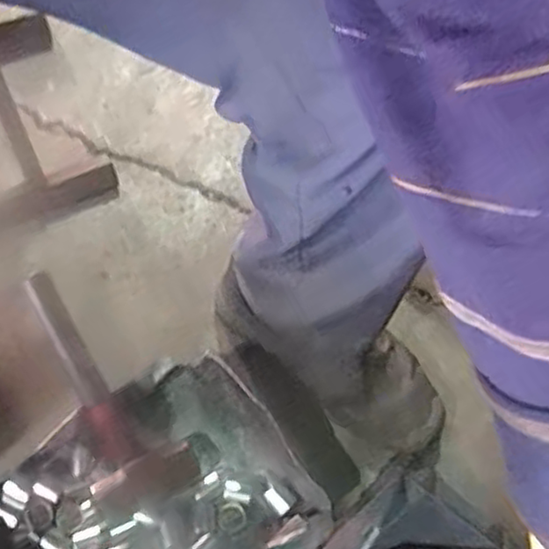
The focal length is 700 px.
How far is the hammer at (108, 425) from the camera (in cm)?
69.7
